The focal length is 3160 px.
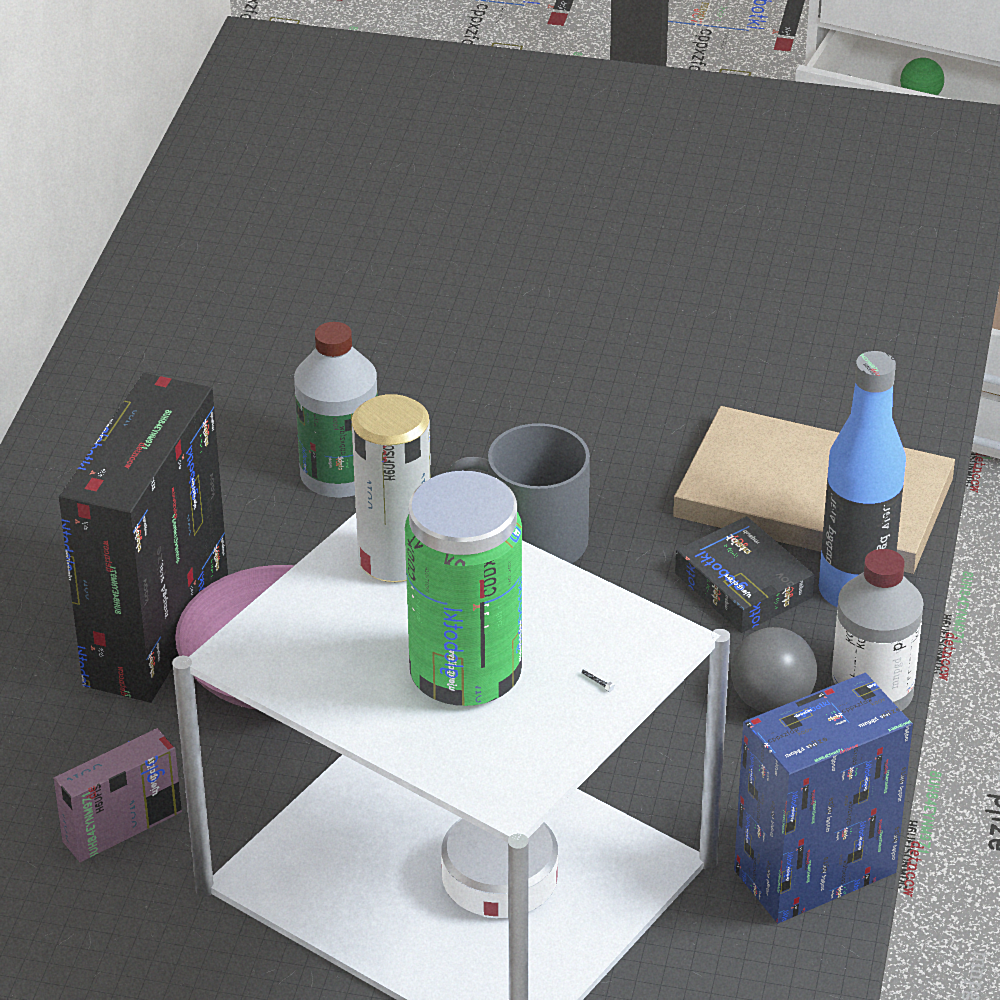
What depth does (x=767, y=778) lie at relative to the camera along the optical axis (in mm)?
2226

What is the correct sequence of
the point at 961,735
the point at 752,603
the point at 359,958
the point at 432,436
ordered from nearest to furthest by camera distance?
the point at 359,958 → the point at 752,603 → the point at 432,436 → the point at 961,735

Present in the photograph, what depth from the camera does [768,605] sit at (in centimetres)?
252.6

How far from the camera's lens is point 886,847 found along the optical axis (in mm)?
2303

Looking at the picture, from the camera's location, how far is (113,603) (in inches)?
94.88

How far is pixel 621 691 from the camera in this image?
2146 millimetres

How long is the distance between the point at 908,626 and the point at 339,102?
978 millimetres

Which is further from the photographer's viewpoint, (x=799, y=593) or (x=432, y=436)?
(x=432, y=436)

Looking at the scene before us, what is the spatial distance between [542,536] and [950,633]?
4.510 feet

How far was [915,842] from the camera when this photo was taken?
3.57 m

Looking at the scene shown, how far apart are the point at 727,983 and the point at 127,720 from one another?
525 mm

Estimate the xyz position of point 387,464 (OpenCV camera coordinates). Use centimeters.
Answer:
(-7.7, -2.4, 215.5)

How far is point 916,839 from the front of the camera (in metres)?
3.57

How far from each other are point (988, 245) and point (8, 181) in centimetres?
90.6

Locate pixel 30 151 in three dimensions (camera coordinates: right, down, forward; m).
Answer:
(-0.398, -0.296, 2.684)

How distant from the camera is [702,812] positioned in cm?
230.0

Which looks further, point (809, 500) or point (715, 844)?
point (809, 500)
